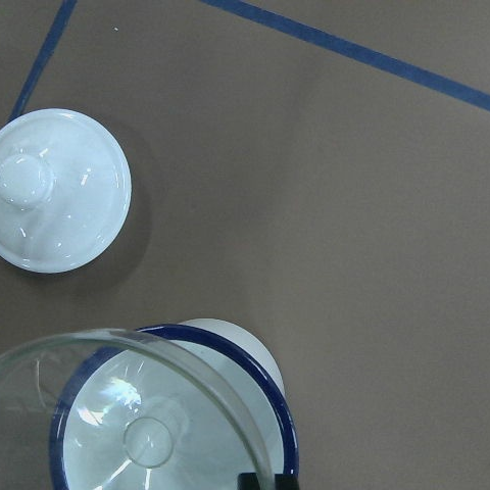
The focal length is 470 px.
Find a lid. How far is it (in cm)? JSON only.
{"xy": [51, 181], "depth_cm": 28.5}
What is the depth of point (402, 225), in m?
0.29
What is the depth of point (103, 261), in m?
0.32
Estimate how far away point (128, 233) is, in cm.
31.4
